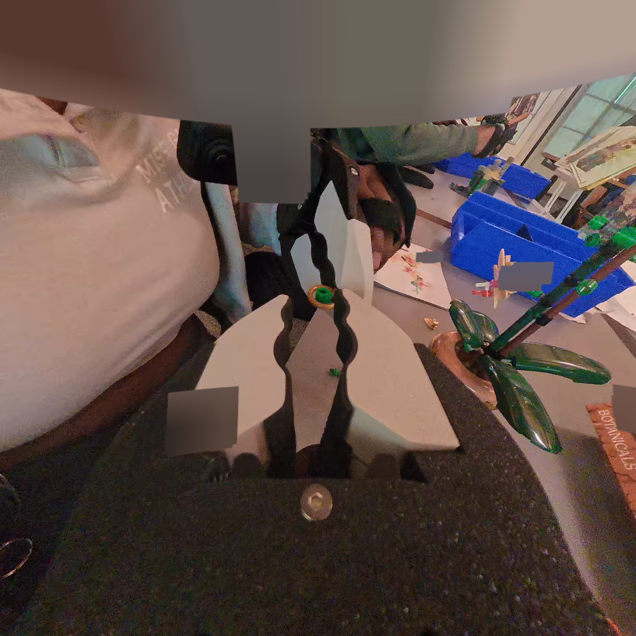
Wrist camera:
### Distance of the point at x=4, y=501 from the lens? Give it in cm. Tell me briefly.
Measured from the camera, the point at x=4, y=501 is 20.6 centimeters away.

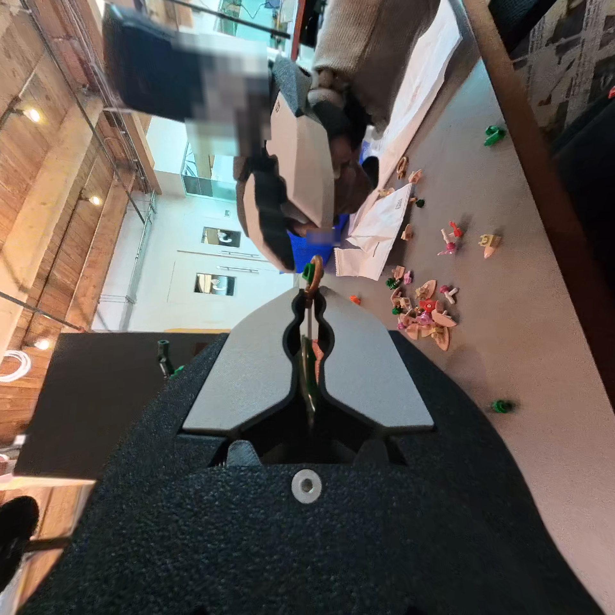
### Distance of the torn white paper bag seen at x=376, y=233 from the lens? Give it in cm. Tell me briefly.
Measured from the camera, the torn white paper bag seen at x=376, y=233 is 31.1 centimeters away.

